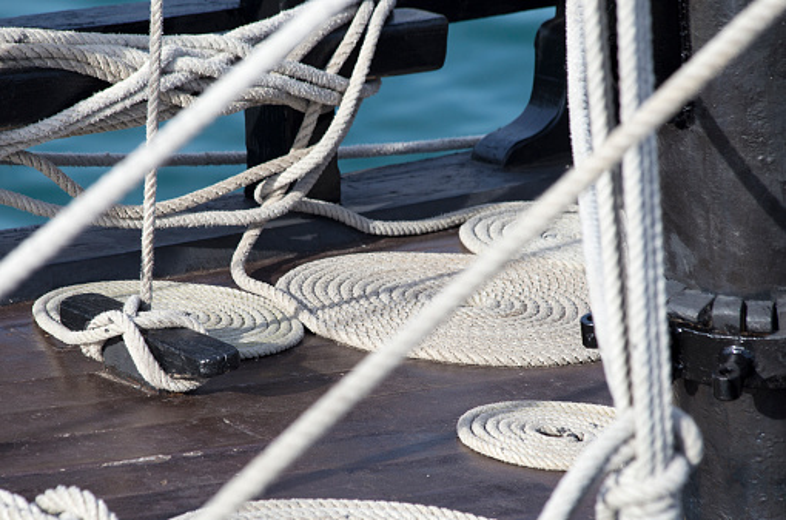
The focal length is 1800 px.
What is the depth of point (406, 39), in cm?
437.0
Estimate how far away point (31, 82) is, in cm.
379.0
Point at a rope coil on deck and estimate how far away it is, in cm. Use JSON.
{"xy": [473, 330], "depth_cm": 373.9}
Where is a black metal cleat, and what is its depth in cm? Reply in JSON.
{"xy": [159, 343], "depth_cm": 340.1}
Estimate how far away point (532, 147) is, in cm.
491.3
